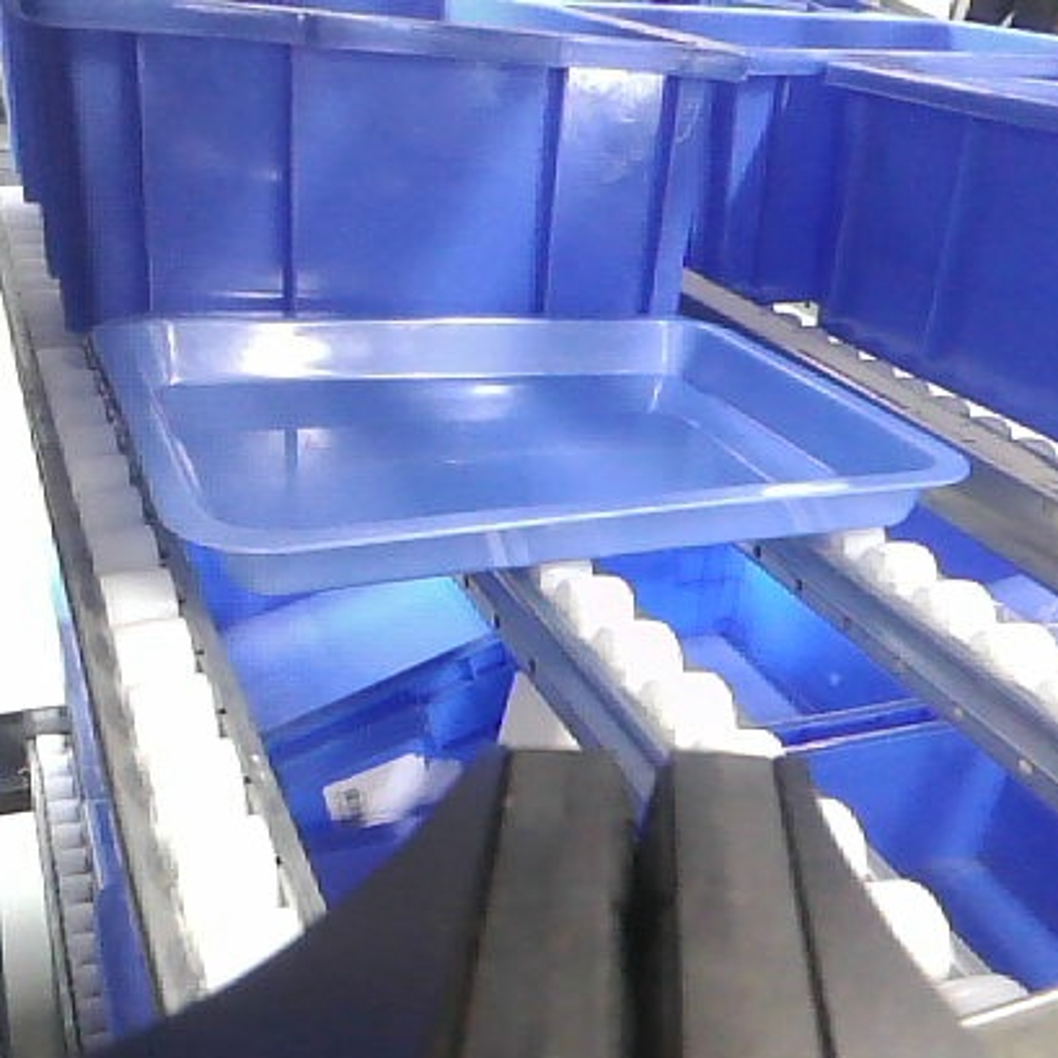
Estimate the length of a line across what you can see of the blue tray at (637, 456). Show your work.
True size ≈ 35.2 cm
Opposite edges: (138, 456), (958, 456)
Size in the image = 958 − 138 = 820 px
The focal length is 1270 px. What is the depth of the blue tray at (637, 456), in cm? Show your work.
Distance from the camera = focal length × true size / size in the image = 1270 × 35.2 / 820 = 54.5 cm
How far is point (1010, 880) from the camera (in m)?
1.144
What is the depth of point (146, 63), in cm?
63.5
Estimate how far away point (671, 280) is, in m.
0.693
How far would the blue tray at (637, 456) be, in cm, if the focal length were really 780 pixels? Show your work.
Distance from the camera = focal length × true size / size in the image = 780 × 35.2 / 820 = 33.5 cm
